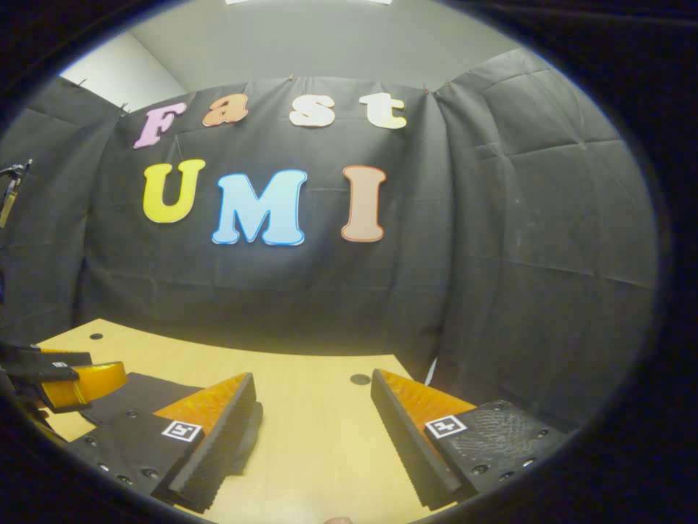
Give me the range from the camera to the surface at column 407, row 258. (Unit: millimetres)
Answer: 913 mm, roughly.
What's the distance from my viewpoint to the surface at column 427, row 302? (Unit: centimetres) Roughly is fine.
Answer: I'd estimate 91 cm.
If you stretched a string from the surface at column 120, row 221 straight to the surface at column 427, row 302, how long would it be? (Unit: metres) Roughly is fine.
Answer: Somewhere around 1.44 m.
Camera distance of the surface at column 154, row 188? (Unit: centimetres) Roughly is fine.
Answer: The surface at column 154, row 188 sits about 73 cm away.
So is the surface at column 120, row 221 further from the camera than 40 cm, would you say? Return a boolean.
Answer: True
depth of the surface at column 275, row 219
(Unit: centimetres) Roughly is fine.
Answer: Approximately 79 cm.
